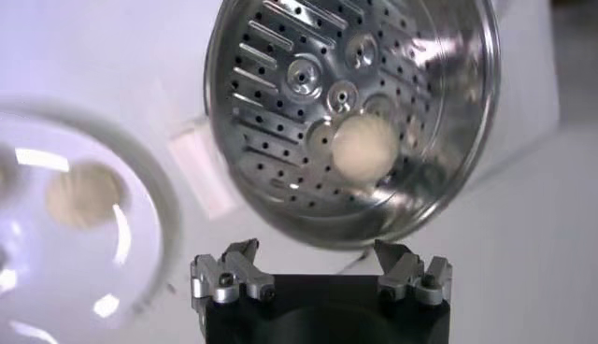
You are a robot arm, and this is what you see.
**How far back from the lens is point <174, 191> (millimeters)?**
roughly 437 mm

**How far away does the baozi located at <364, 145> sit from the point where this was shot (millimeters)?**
roughly 339 mm

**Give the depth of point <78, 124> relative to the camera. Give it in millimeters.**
roughly 384 mm

